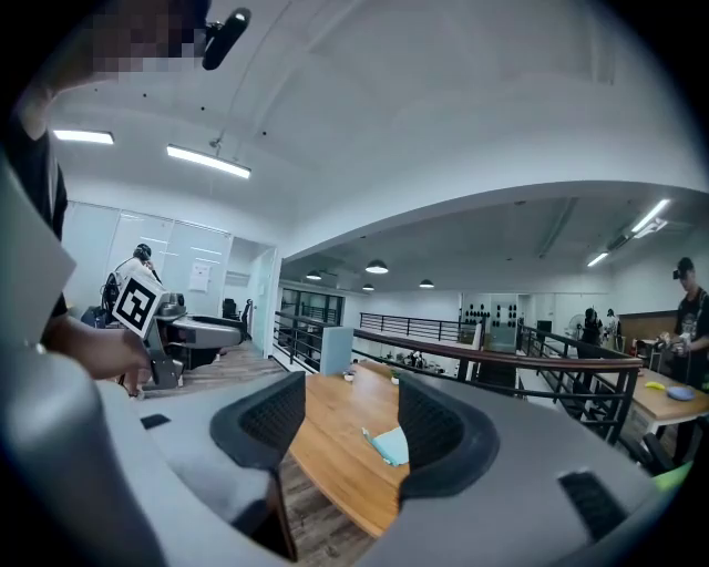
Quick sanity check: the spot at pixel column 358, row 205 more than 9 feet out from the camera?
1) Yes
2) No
2
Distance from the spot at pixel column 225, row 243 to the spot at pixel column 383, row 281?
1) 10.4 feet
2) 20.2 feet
2
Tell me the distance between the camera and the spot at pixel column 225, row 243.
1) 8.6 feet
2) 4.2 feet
1
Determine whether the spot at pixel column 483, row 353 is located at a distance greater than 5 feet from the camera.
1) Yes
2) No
2
